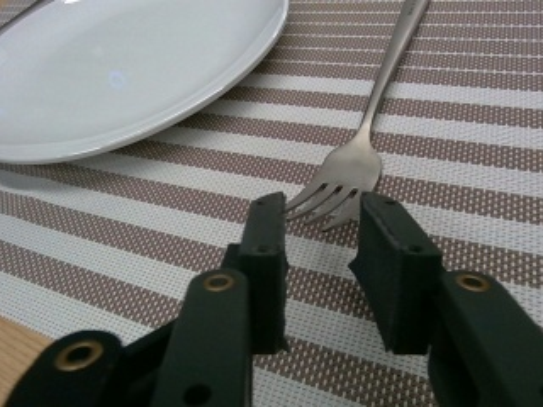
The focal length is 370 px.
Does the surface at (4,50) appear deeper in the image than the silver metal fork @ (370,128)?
Yes

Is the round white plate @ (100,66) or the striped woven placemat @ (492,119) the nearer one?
The striped woven placemat

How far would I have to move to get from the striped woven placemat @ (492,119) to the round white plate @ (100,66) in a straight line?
Approximately 21.9 cm

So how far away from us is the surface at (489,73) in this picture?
Approximately 15.9 cm

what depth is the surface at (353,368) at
Approximately 10.3 cm

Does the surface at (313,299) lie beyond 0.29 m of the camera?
No

